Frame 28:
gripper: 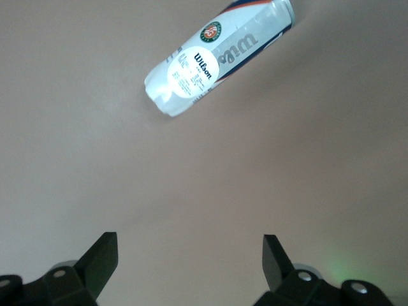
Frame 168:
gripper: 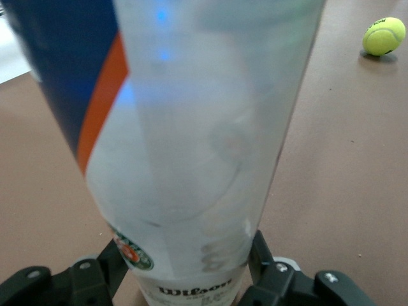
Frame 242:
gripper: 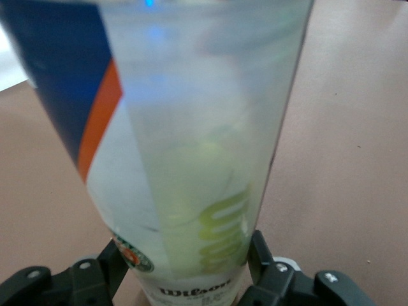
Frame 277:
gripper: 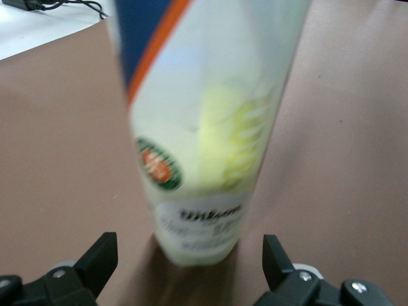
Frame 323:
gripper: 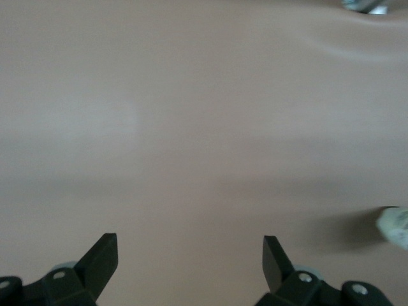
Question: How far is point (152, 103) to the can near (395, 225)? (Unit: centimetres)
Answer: 50.3

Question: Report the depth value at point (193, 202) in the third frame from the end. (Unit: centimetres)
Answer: 8.4

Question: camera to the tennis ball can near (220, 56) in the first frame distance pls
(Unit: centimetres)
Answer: 31.3

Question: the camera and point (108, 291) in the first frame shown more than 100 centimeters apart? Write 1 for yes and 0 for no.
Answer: 0

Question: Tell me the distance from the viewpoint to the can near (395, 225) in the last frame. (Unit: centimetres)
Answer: 44.9

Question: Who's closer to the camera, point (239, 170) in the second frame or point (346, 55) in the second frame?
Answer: point (239, 170) in the second frame

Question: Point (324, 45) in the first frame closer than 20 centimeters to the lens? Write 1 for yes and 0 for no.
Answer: 0

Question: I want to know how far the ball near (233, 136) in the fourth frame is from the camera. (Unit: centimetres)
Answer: 10.2

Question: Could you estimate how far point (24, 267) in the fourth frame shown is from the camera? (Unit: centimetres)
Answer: 18.8

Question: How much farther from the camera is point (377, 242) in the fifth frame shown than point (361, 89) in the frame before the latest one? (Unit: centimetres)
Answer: 9.6

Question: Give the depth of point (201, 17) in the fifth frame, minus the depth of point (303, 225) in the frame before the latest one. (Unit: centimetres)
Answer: 23.1

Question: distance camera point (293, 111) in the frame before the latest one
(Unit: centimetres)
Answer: 35.5

